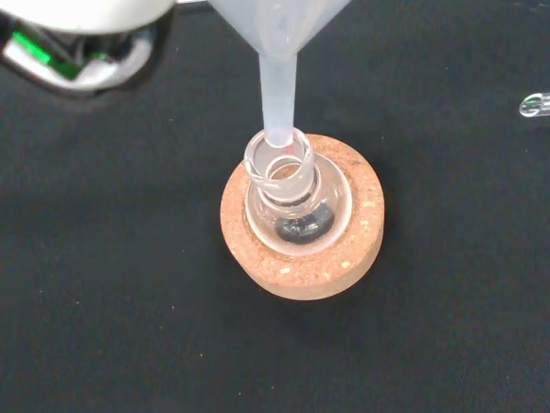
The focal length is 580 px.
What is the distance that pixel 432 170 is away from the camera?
0.300 m

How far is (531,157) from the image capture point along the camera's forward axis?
0.294 meters

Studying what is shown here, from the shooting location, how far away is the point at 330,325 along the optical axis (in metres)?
0.280

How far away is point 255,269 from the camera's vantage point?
270 mm

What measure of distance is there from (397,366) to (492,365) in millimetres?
42

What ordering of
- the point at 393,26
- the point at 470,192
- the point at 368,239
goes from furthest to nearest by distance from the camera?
1. the point at 393,26
2. the point at 470,192
3. the point at 368,239

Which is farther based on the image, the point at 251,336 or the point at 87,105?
the point at 87,105

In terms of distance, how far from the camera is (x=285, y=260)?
0.270 metres

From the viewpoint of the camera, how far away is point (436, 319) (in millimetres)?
272

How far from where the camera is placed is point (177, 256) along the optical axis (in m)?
0.305

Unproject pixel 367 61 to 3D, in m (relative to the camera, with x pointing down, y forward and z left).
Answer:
(-0.083, 0.331, -0.053)

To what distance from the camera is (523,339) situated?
0.264m

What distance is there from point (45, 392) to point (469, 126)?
25.4 centimetres

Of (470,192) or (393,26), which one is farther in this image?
(393,26)

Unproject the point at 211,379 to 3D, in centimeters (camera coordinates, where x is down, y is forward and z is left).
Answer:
(8.3, 27.9, 3.0)

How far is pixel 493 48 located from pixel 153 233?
0.695ft

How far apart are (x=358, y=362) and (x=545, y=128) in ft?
0.502
